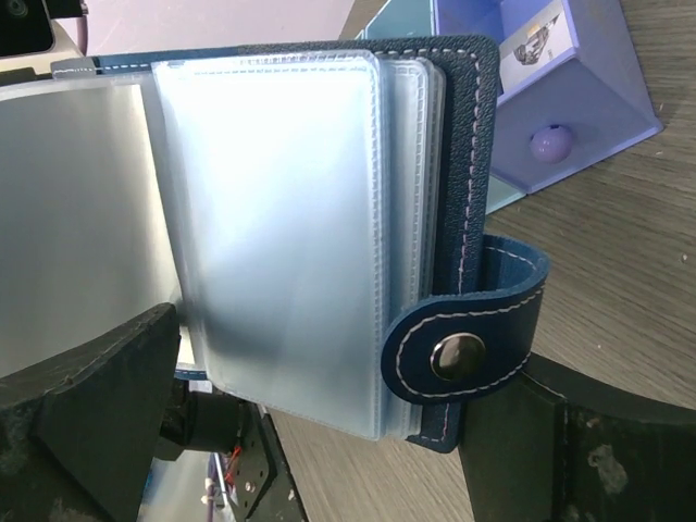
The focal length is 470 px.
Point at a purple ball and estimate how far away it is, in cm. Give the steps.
Location: (551, 141)
Edge pixels: (545, 129), (560, 161)
Size in pixels = √((560 − 545)² + (161 − 129)²) = 35 px
Real size ≈ 1.8 cm
Depth = focal length × real size ÷ size in pixels = 470 × 1.8 ÷ 35 = 24.2 cm
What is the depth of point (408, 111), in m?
0.084
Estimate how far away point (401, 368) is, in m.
0.079
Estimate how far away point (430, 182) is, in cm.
9.0
